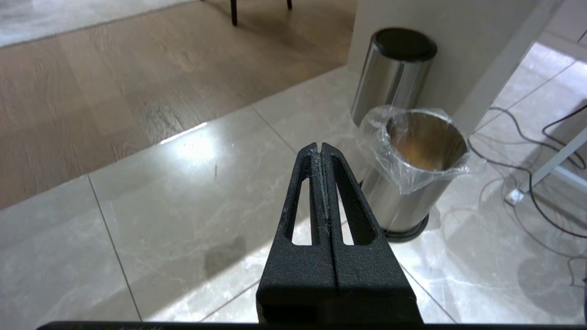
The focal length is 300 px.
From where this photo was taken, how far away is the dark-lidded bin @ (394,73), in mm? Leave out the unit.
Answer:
901
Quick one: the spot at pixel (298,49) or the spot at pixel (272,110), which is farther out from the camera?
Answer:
spot at pixel (298,49)
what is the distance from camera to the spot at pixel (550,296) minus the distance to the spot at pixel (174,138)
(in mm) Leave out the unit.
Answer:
-306
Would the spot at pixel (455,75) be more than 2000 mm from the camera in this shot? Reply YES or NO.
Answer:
NO.
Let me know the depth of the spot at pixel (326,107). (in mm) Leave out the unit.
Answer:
1205
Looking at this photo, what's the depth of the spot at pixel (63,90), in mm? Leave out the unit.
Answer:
1239
